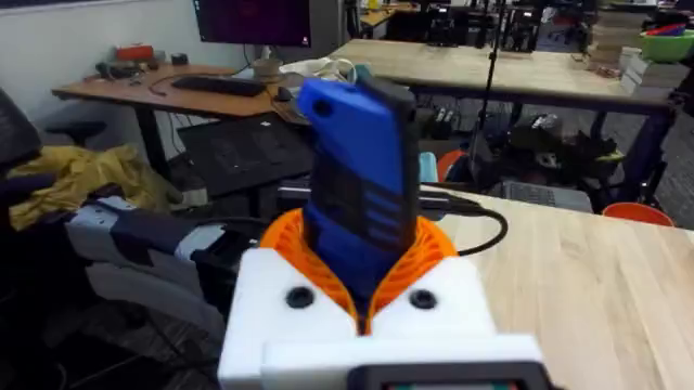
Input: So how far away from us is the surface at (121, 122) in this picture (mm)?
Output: 2062 mm
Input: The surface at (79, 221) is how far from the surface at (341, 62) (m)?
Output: 1.218 m
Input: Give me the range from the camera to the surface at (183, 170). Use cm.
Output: 238.7 cm
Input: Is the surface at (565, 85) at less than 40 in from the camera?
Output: no
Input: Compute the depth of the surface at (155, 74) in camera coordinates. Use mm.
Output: 1888 mm
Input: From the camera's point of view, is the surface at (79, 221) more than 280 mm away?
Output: yes
